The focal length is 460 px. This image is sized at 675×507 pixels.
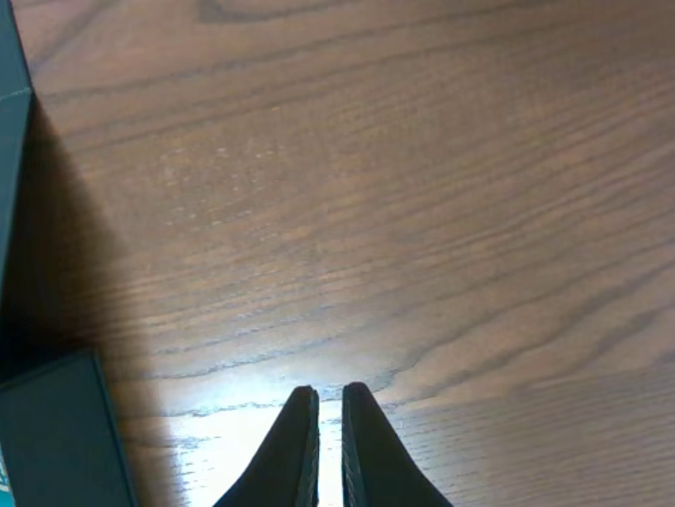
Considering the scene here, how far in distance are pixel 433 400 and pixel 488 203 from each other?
0.385 feet

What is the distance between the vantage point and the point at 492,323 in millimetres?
260

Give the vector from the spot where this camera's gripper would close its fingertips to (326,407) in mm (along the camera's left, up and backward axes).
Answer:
(3, -58, -180)

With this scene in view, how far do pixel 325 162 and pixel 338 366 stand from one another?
12.0 centimetres

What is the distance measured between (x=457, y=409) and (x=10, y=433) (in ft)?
0.773

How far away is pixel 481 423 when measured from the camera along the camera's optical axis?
0.266m

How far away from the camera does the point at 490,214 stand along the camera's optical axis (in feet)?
0.839

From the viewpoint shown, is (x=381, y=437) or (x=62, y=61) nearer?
(x=381, y=437)

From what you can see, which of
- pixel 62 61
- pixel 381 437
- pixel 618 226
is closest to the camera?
pixel 381 437

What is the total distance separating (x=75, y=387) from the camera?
266 mm

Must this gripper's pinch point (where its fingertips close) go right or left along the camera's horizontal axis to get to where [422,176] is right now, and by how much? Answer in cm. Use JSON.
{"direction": "right", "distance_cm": 5.1}

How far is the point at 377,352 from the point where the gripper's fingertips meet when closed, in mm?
178

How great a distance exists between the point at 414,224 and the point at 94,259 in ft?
0.657

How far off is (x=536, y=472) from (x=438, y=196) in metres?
0.168

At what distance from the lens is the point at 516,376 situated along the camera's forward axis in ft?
0.857

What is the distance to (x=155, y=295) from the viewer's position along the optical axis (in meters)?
0.282

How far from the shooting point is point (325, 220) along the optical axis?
266mm

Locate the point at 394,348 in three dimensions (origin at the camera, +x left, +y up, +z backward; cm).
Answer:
(-3.3, -5.5, -26.8)

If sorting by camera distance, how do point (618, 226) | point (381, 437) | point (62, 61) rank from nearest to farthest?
point (381, 437) < point (618, 226) < point (62, 61)

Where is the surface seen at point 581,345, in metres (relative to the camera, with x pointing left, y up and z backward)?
(-0.135, -0.051, -0.256)

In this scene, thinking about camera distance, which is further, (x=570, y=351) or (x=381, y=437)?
(x=570, y=351)

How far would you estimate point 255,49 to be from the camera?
263mm

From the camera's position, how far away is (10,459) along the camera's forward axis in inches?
8.49

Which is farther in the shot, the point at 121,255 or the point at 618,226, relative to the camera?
the point at 121,255

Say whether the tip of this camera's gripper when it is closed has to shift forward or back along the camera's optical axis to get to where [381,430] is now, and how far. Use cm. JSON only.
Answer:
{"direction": "back", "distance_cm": 2.3}

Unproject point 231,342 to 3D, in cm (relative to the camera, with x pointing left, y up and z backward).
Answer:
(6.5, -5.5, -27.9)

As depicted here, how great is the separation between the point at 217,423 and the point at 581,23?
309 millimetres
